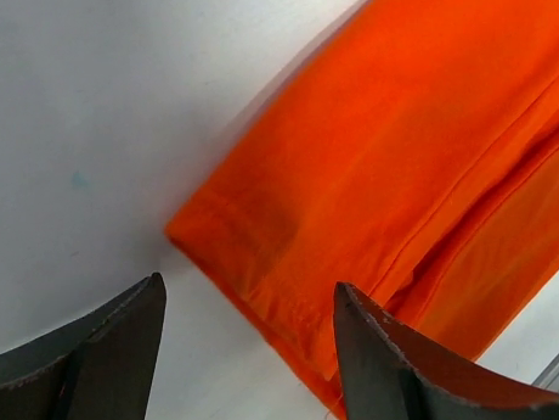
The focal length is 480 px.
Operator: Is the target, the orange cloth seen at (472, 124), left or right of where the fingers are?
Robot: right
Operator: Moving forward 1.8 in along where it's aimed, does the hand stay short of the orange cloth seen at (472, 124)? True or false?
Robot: true
